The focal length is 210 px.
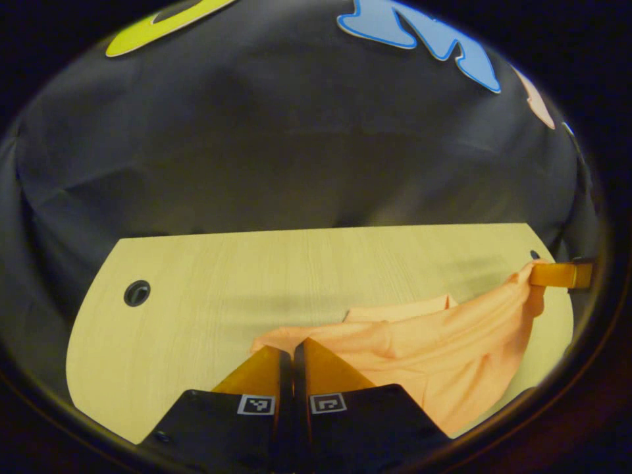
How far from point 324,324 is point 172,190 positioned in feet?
1.115

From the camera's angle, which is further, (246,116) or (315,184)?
(315,184)

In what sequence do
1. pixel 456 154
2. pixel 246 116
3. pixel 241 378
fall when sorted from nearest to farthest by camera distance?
pixel 241 378, pixel 246 116, pixel 456 154

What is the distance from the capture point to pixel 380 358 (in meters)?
0.189

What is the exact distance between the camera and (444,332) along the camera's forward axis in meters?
0.206

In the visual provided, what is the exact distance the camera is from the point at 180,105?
0.197m

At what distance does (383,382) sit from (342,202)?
307 millimetres

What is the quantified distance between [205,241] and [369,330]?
0.324 metres

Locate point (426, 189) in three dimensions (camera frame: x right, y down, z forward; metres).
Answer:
(0.209, -0.100, 0.349)

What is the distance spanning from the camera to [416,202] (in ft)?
1.213

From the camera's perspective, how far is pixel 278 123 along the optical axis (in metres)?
0.250

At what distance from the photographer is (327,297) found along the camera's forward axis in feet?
0.901

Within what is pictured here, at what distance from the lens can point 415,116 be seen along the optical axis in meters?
0.242

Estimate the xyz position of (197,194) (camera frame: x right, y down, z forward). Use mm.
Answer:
(-198, -84, 310)

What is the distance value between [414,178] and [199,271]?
404 mm

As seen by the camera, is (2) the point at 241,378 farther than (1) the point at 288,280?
No

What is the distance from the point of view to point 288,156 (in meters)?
0.288
